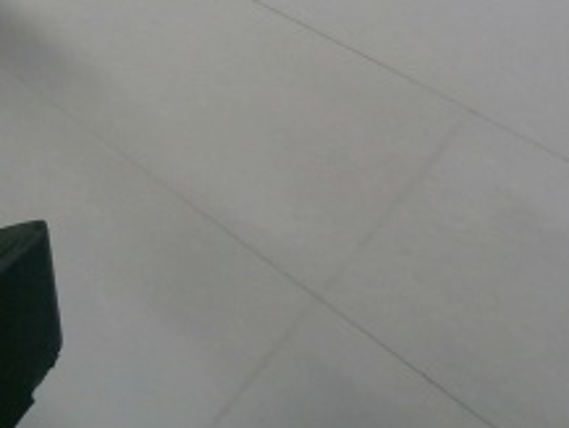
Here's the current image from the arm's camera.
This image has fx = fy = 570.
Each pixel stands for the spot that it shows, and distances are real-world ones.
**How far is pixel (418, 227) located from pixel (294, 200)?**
4.3 centimetres

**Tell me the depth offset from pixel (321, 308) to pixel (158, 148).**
3.7 centimetres

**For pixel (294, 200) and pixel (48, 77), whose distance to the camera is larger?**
pixel (48, 77)

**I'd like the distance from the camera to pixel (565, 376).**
16.5 centimetres

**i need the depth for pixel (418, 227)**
19.2 centimetres

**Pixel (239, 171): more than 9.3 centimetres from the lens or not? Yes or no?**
yes

